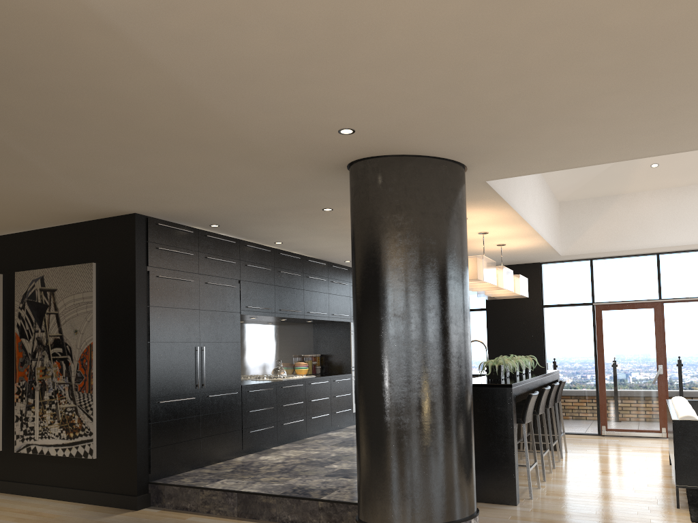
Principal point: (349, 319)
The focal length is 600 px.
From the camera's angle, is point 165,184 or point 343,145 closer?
point 343,145

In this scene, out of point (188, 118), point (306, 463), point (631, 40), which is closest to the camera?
point (631, 40)

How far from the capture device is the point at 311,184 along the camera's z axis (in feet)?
15.8

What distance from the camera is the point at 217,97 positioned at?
123 inches

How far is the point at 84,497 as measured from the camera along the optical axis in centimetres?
575

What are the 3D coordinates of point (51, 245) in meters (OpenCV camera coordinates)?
(-3.02, -0.75, 6.11)

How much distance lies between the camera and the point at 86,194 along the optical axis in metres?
4.94

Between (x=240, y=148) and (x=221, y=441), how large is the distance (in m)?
3.65

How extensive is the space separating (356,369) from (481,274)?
7.17 ft

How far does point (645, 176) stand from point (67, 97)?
24.7ft

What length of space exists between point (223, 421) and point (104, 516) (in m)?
1.63

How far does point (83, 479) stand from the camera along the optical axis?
19.0ft

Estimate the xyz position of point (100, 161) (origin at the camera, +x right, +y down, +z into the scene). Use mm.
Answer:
(-1700, -1078, 4116)

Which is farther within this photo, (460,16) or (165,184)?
(165,184)

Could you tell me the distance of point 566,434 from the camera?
9393 mm

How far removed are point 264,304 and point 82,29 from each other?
5.04 metres

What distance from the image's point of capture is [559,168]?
179 inches

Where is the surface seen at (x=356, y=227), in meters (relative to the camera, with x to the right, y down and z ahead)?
(0.05, -0.64, 4.22)

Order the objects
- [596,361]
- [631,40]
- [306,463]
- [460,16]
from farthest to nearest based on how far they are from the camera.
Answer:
[596,361], [306,463], [631,40], [460,16]

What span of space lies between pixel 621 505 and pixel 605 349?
4409 mm

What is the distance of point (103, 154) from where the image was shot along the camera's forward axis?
398 centimetres

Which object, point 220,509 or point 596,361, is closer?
point 220,509

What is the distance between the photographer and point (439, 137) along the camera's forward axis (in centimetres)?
380
